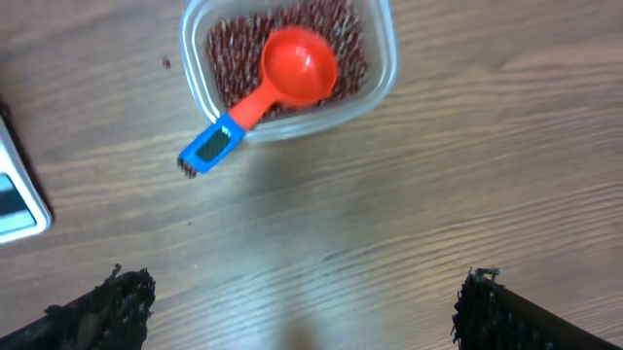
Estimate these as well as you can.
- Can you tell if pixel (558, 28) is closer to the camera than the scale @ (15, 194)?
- no
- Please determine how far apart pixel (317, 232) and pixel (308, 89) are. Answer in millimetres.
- 158 millimetres
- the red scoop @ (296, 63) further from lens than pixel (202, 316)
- no
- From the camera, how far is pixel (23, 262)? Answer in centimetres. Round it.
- 31 centimetres
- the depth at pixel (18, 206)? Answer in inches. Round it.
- 11 inches
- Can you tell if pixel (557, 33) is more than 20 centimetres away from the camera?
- yes
